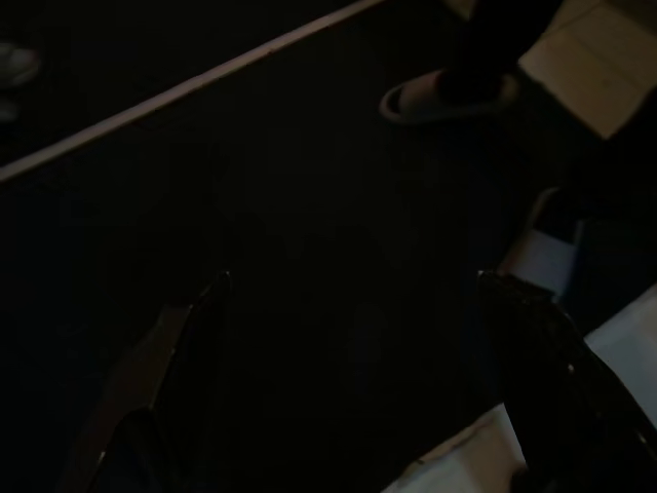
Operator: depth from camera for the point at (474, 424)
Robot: Approx. 54.9 cm.
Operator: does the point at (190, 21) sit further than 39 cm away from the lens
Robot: Yes.
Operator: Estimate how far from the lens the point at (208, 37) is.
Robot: Approx. 85.0 cm.
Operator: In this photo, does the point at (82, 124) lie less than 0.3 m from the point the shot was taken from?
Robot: No.
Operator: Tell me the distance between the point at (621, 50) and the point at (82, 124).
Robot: Approx. 106.2 cm.
